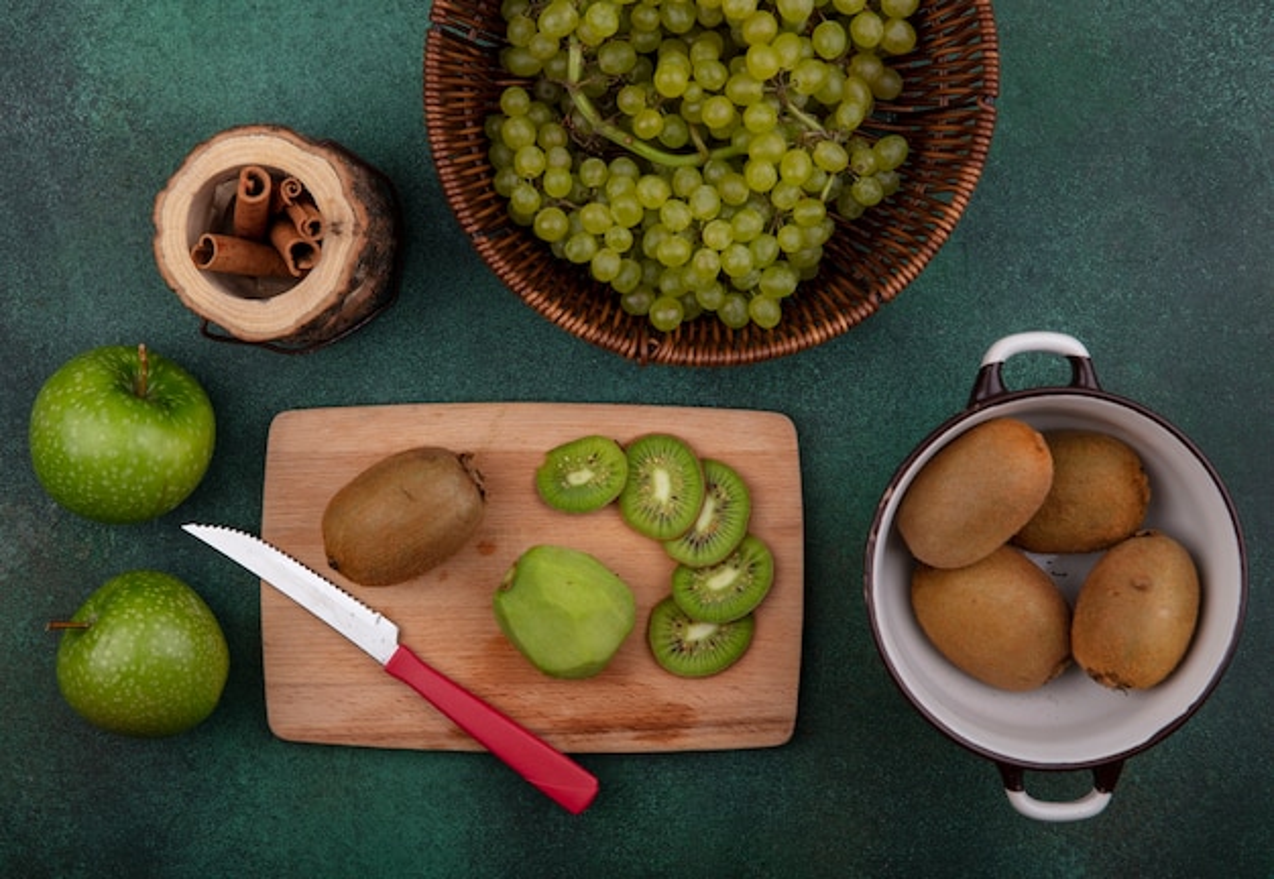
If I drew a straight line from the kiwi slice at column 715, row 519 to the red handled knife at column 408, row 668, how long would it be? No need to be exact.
A string stretched from the kiwi slice at column 715, row 519 to the red handled knife at column 408, row 668 would measure 6in.

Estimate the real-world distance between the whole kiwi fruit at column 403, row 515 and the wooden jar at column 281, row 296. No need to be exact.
The vector from the whole kiwi fruit at column 403, row 515 to the wooden jar at column 281, row 296 has a length of 4in.

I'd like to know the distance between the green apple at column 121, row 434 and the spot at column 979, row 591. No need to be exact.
A straight line from the green apple at column 121, row 434 to the spot at column 979, row 591 would be 14in long.

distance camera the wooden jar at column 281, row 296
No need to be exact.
From where the picture was taken, the wooden jar at column 281, row 296 is about 26in away.

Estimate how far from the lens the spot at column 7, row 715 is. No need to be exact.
Looking through the camera, the spot at column 7, row 715 is about 30in away.

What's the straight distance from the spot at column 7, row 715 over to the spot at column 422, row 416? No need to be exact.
Taking depth into account, the spot at column 7, row 715 and the spot at column 422, row 416 are 10in apart.

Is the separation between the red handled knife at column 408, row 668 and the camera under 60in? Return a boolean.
true

